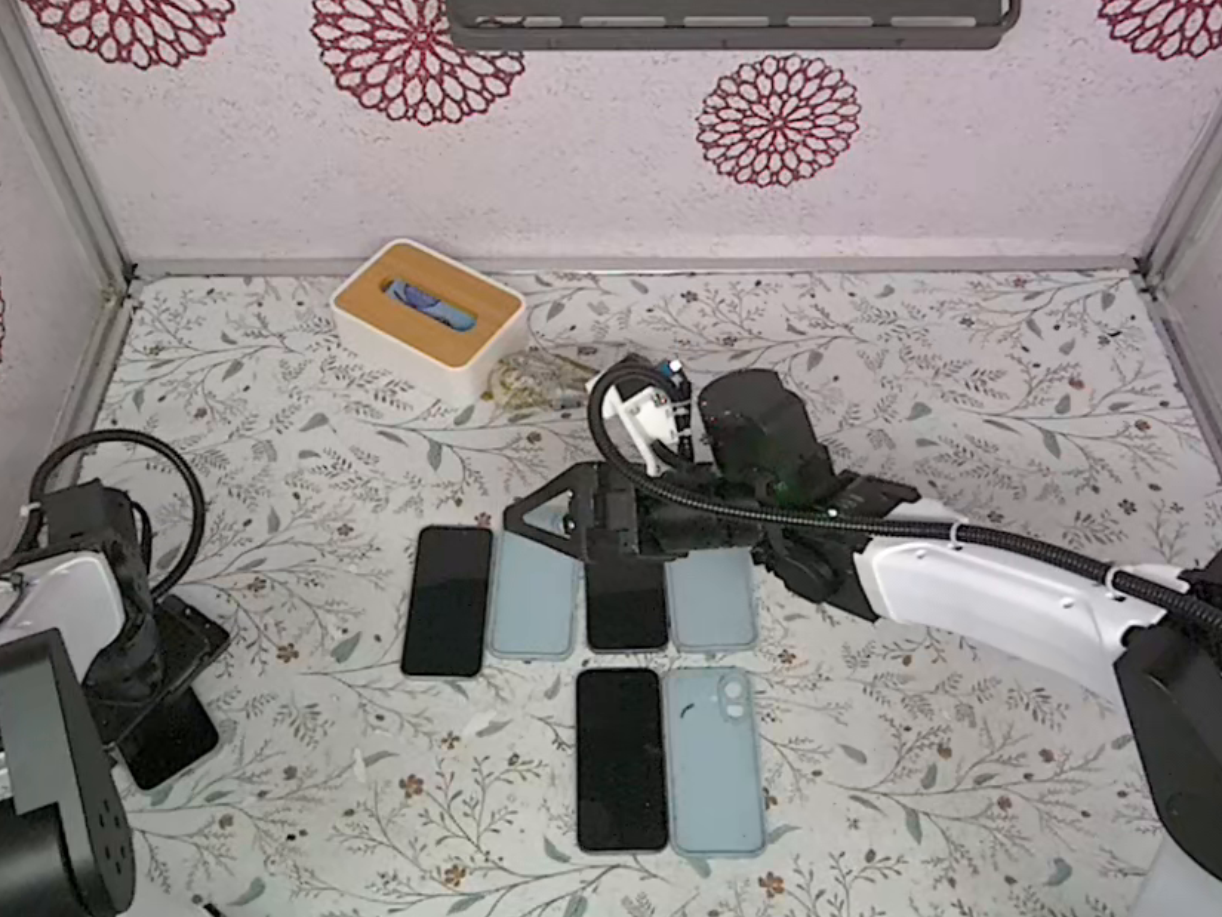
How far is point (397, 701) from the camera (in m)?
0.924
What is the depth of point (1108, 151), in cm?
117.0
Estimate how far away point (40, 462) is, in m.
0.795
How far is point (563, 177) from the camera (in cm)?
119.7
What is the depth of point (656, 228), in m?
1.256
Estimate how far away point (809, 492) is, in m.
0.708
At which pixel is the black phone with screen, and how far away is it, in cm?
(624, 794), 86.3 cm
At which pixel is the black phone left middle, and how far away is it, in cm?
(449, 611), 96.3 cm
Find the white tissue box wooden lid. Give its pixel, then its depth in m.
(411, 314), 1.121 m
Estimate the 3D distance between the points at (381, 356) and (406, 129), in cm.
23.9
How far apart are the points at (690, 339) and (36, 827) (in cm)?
82.3
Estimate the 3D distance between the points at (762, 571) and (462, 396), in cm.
33.9
